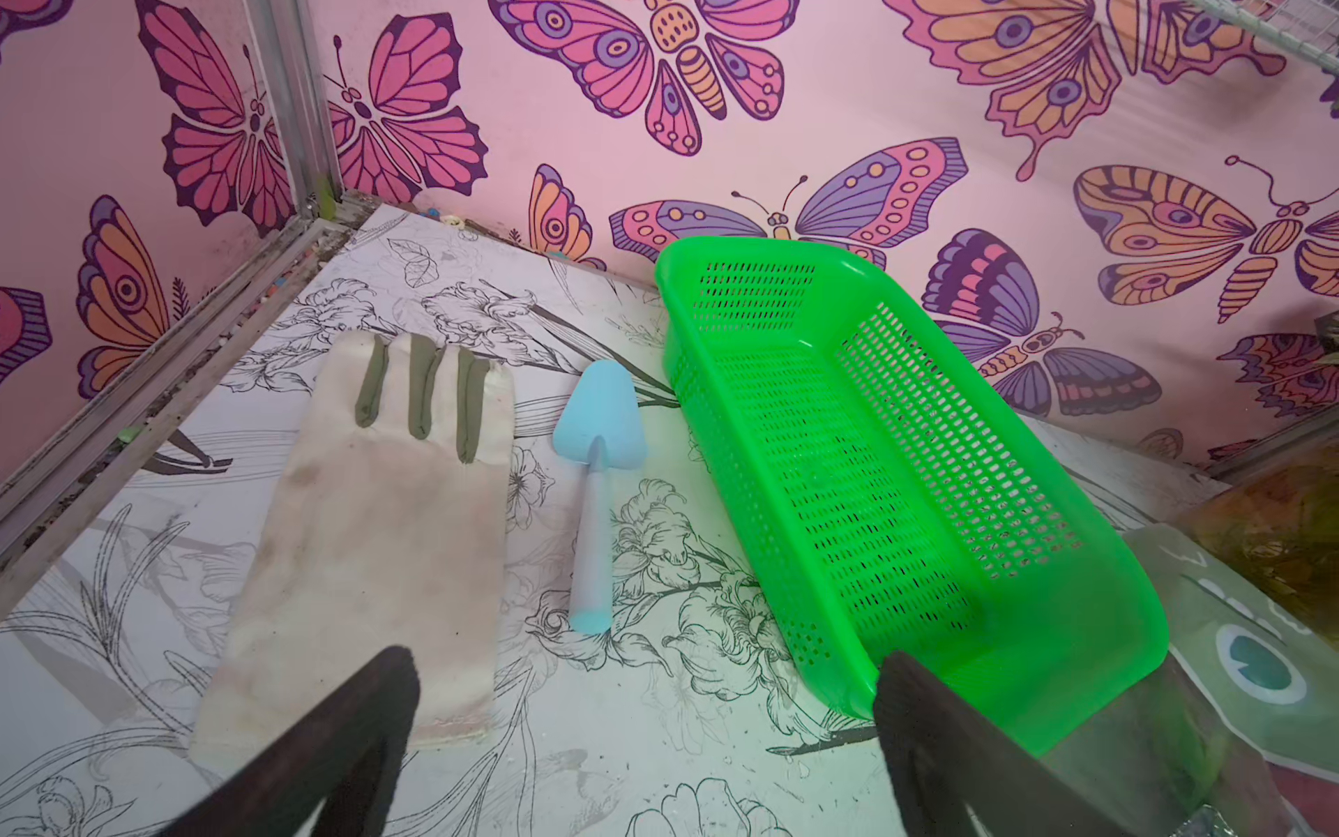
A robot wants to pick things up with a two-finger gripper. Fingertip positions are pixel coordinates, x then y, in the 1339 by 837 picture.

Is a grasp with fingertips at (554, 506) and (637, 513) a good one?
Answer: Yes

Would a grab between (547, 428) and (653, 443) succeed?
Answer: No

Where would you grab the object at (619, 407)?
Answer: [[566, 486], [626, 485]]

